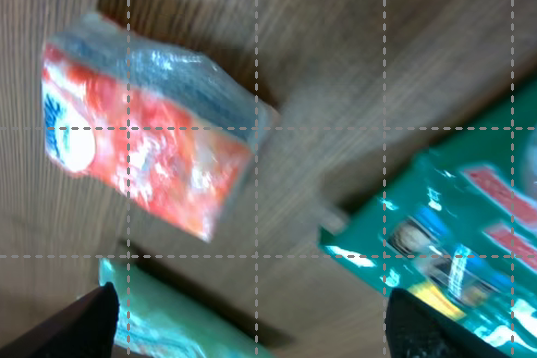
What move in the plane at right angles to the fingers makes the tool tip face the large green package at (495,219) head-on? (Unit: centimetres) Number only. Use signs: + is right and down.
7.7, -1.2
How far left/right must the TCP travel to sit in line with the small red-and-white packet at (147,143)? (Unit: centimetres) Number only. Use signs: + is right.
-3.3
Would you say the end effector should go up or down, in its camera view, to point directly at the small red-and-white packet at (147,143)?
up
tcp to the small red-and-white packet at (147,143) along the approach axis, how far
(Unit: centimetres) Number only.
3.4
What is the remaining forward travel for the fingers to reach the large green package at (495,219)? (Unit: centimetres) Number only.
2.4
